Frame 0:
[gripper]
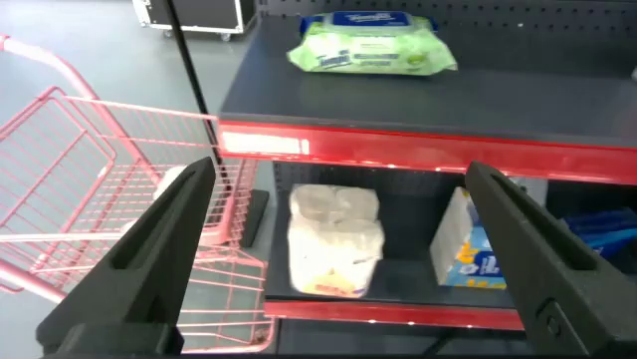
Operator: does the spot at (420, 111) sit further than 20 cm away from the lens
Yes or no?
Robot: Yes
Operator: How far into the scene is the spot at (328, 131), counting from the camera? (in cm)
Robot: 34.8
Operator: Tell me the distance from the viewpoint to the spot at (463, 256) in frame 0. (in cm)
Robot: 59.6
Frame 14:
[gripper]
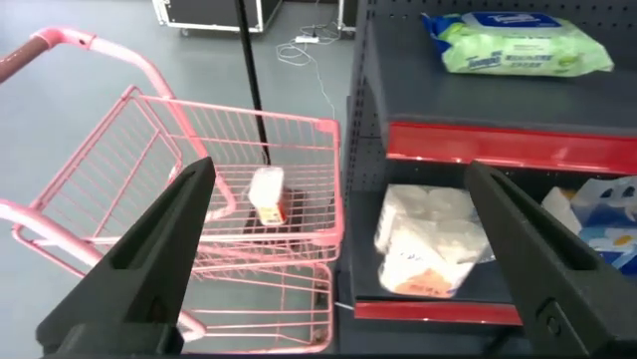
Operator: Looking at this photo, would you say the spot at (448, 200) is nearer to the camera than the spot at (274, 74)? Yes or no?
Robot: Yes
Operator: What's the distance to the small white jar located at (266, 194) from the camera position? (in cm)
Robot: 62.8
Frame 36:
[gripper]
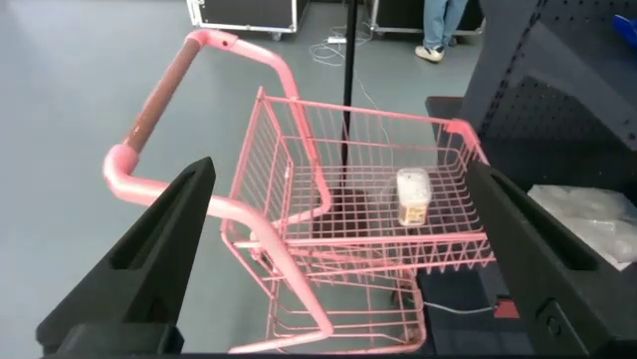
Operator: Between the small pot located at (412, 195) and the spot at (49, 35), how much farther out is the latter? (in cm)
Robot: 182.6
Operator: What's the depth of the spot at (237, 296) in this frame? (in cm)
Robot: 118.2
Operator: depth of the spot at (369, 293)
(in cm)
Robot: 116.8
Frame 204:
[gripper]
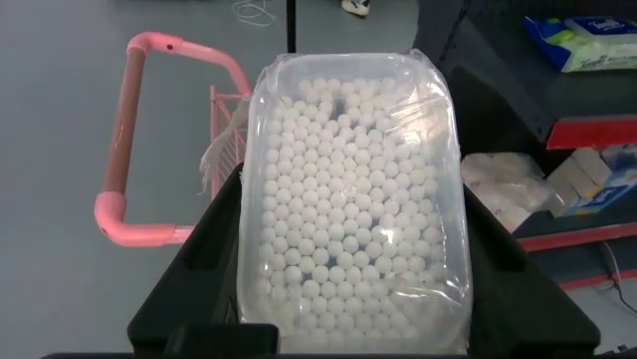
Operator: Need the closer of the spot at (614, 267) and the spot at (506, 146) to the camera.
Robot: spot at (506, 146)
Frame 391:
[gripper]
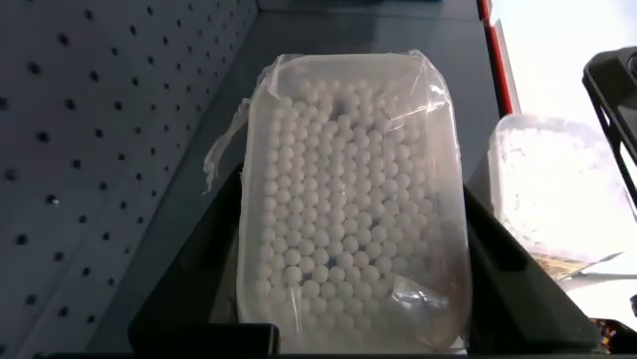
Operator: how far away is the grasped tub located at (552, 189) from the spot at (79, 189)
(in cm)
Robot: 29.2
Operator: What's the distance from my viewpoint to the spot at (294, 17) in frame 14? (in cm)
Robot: 288.1
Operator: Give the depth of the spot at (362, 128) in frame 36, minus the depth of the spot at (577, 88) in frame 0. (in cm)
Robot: 143.8
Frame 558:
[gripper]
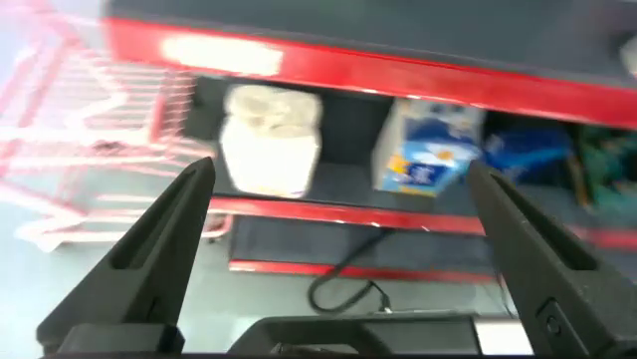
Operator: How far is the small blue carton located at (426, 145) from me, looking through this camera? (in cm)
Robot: 55.2
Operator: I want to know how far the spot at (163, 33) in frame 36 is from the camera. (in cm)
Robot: 253.9
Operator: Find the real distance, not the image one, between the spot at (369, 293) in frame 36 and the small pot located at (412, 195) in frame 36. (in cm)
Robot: 65.4
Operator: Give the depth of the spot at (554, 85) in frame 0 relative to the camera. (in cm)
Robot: 42.6
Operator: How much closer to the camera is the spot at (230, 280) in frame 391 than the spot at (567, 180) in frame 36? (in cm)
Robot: 73.2
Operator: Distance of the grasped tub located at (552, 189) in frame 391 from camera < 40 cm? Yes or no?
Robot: Yes
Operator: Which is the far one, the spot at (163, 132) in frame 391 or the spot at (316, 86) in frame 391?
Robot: spot at (163, 132) in frame 391
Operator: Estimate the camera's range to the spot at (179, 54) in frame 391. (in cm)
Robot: 30.3
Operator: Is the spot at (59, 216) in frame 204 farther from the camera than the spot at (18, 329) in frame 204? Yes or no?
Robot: Yes
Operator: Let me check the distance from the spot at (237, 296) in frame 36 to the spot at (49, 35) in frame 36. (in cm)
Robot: 263.2
